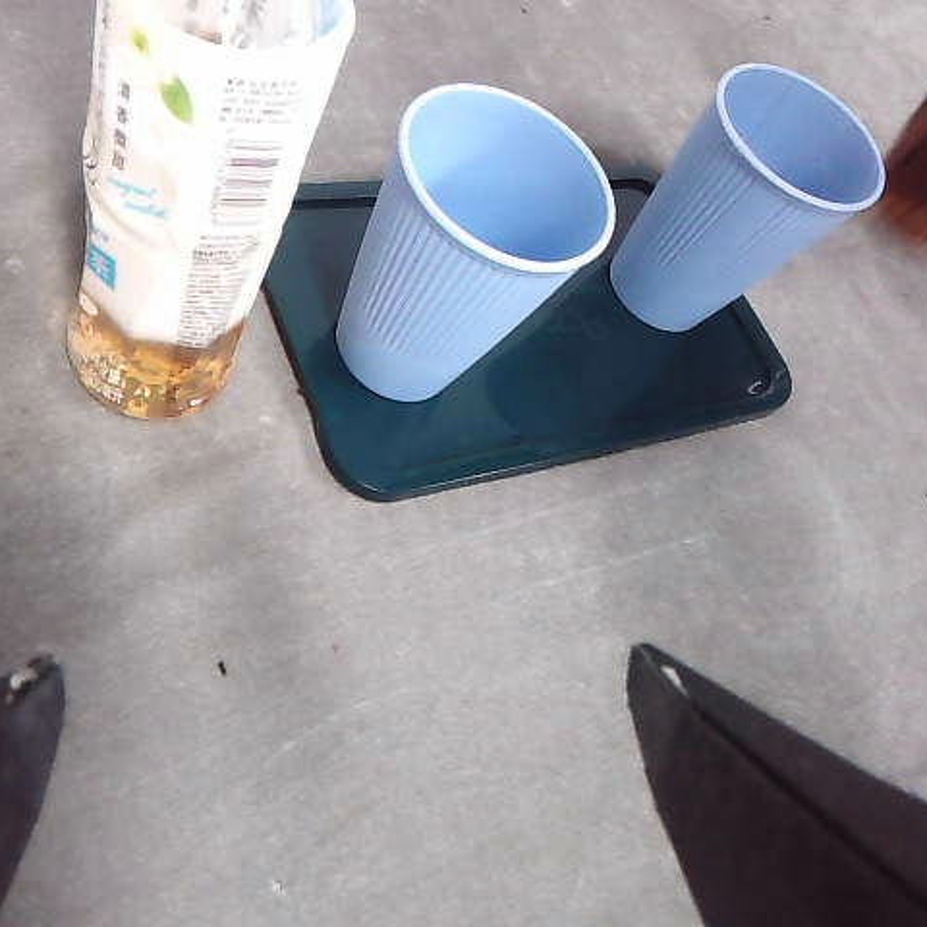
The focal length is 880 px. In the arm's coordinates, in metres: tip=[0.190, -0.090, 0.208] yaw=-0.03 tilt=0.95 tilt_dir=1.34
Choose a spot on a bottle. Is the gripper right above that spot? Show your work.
Bottle: at (207, 87)
Spot straight below the gripper: (184, 874)
Offset right in the image ≈ -0.031 m (measured parallel to the ground, though from here the point appears right of the landing spot)
Offset up in the image ≈ 0.152 m
Image right, in the arm's axes = (cos(yaw), sin(yaw)) = (cos(-0.03), sin(-0.03)) = (1.000, -0.030)
Image up, in the arm's axes = (-sin(yaw), cos(yaw)) = (0.030, 1.000)
Move = offset right × image right + offset up × image up = -0.031 × (1.000, -0.030) + 0.152 × (0.030, 1.000) = (-0.026, 0.153) m
Target = tip + move = (0.190, -0.090) + (-0.026, 0.153) = (0.164, 0.063) m
Length of the move = √((-0.026)² + 0.153²) = 0.155 m
Lined up (within 0.02 m)? 0.155 ≥ 0.02, so no
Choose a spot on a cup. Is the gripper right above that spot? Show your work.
Cup: at (495, 201)
Spot straight below the gripper: (184, 874)
Offset right in the image ≈ 0.090 m
Offset up in the image ≈ 0.240 m
Image right, in the arm's axes = (cos(yaw), sin(yaw)) = (cos(-0.03), sin(-0.03)) = (1.000, -0.030)
Image up, in the arm's axes = (-sin(yaw), cos(yaw)) = (0.030, 1.000)
Move = offset right × image right + offset up × image up = 0.090 × (1.000, -0.030) + 0.240 × (0.030, 1.000) = (0.097, 0.237) m
Target = tip + move = (0.190, -0.090) + (0.097, 0.237) = (0.287, 0.147) m
Length of the move = √(0.097² + 0.237²) = 0.256 m
Lined up (within 0.02 m)? 0.256 ≥ 0.02, so no
